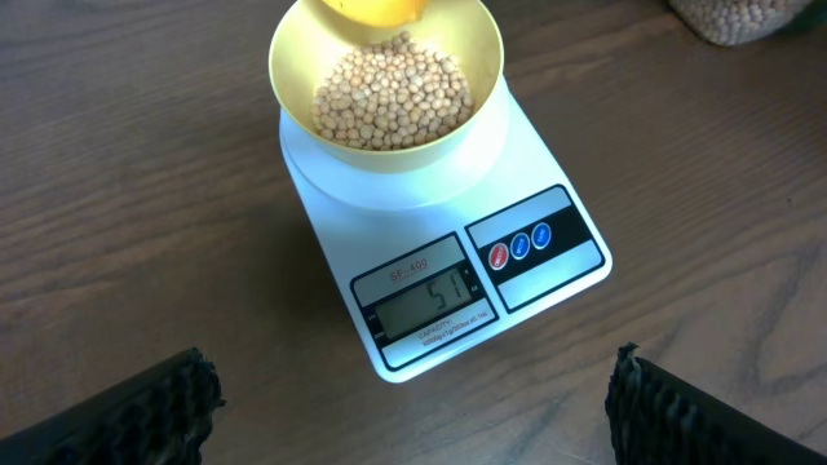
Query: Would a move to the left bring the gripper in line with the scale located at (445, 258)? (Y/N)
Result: N
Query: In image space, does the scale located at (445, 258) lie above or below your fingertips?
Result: The scale located at (445, 258) appears above the fingertips in the picture.
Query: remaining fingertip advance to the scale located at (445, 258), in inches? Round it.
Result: The scale located at (445, 258): 5 inches.
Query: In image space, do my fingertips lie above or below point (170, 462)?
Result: In the shot, the fingertips are above point (170, 462).
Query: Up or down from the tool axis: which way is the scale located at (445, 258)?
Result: The gripper should go down.
